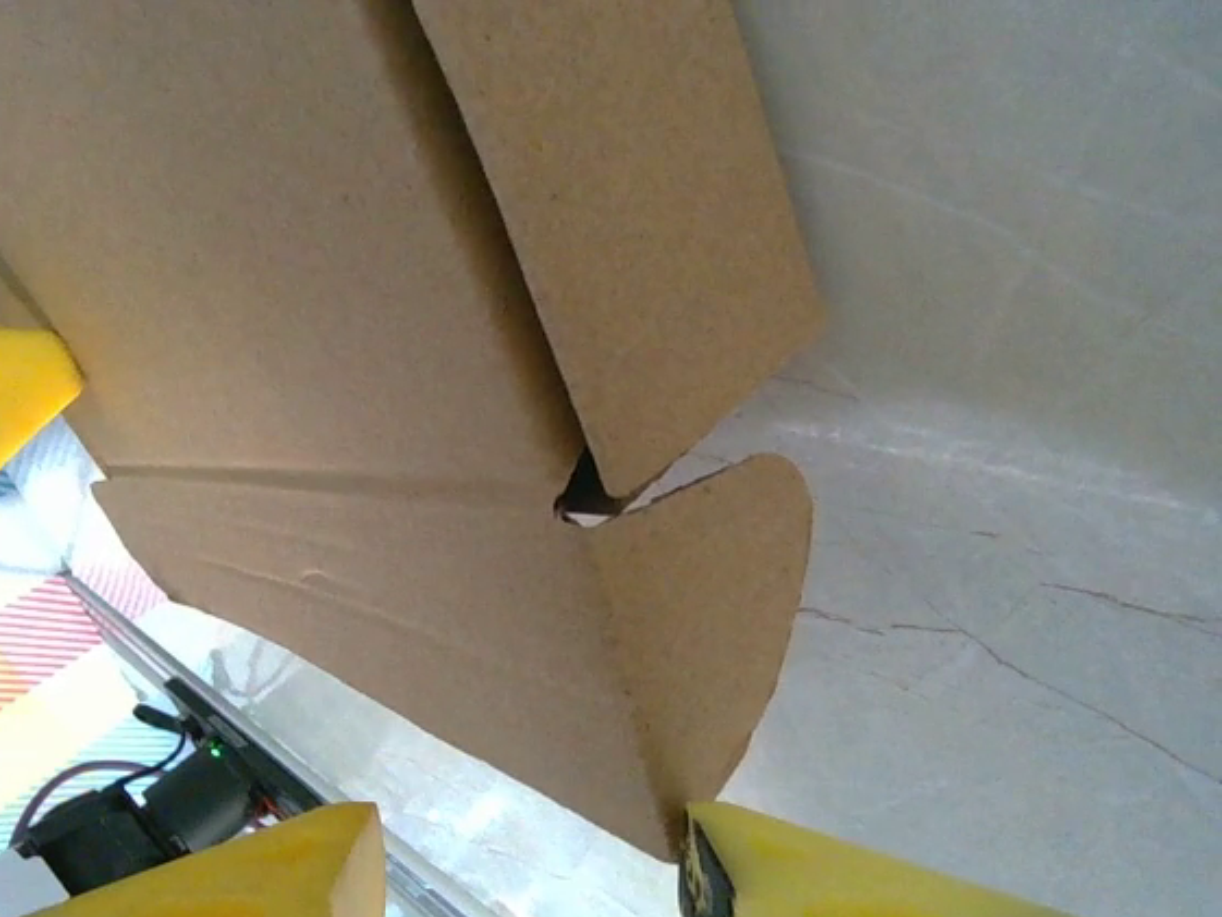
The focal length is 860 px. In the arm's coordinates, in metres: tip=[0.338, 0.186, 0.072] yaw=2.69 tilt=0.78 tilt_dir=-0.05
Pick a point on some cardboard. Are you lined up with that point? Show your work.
Cardboard: pixel (236, 197)
Going straight down, the gripper lands at: (619, 752)
Gap right in the picture ≈ -0.060 m
Gap up in the picture ≈ 0.051 m
Picture right, in the arm's axes = (cos(yaw), sin(yaw)) = (cos(2.69), sin(2.69)) = (-0.900, 0.436)
Picture up, in the arm's axes = (-sin(yaw), cos(yaw)) = (-0.436, -0.900)
Move = gap right · picture right + gap up · picture up = -0.060 · (-0.900, 0.436) + 0.051 · (-0.436, -0.900) = (0.032, -0.072) m
Target = tip + move = (0.338, 0.186) + (0.032, -0.072) = (0.370, 0.114) m
Length of the move = √(0.032² + (-0.072)²) = 0.079 m
Lined up (within 0.02 m)? 0.079 ≥ 0.02, so no
